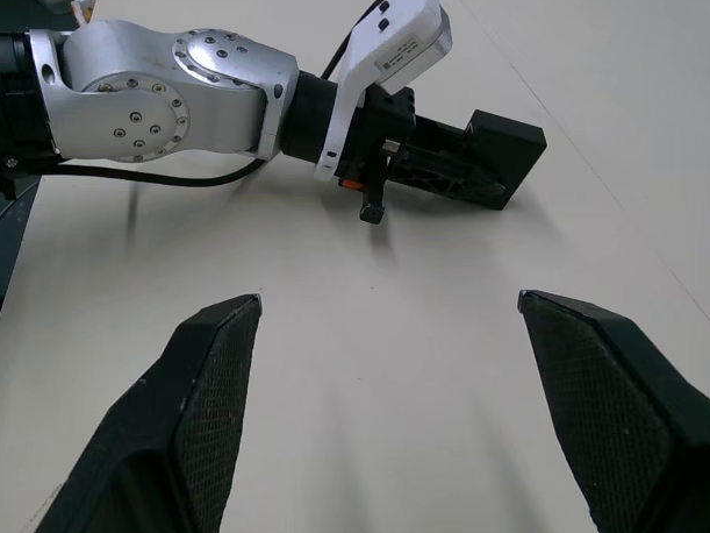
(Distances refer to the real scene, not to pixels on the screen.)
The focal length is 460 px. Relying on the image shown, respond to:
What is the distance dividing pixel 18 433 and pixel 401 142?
23.6 cm

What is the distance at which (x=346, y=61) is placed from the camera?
8.93 inches

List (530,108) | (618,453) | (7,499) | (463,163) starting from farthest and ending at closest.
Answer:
(530,108), (463,163), (7,499), (618,453)

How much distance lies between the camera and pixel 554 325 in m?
0.089

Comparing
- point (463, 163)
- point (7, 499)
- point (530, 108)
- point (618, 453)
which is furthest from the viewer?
point (530, 108)

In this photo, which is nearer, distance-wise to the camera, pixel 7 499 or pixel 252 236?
pixel 7 499

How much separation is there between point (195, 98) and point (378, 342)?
0.155 metres

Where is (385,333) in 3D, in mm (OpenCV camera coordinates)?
(16, 36, 245)

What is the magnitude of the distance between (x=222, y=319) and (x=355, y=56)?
0.586ft

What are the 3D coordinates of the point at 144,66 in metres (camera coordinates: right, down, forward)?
(-0.098, -0.093, 0.210)

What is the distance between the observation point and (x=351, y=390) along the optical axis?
0.741 ft

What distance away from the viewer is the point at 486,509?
0.193 metres

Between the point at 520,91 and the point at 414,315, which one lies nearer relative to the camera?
the point at 414,315

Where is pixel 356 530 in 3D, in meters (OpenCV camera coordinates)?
(0.001, 0.110, 0.190)

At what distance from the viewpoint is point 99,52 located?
8.15 inches

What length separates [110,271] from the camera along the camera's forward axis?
26.2 cm

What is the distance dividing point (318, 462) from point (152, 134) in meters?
0.181

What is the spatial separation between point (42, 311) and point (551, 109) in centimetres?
38.8

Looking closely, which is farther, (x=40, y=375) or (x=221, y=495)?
(x=40, y=375)

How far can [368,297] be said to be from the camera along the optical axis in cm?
25.8

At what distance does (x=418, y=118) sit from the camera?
265 millimetres

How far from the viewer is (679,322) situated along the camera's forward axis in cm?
26.1

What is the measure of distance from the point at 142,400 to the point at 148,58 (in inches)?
8.02
